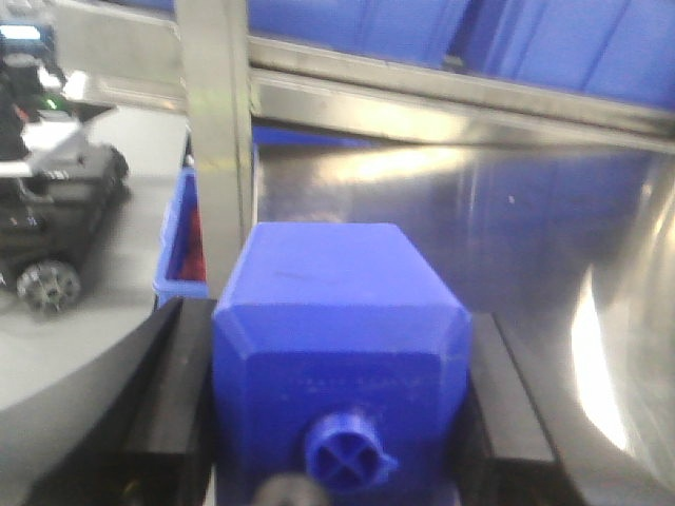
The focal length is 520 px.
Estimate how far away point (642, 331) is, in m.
0.391
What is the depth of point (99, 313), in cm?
133.4
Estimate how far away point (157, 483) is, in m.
0.073
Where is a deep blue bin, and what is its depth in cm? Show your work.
Pixel: (343, 337)
Edge pixels: (214, 362), (468, 366)
Apparent size = √((468 − 214)² + (366 − 362)²) = 254 px
Real size ≈ 4.1 cm
Depth = focal length × real size / apparent size = 520 × 4.1 / 254 = 8.4 cm
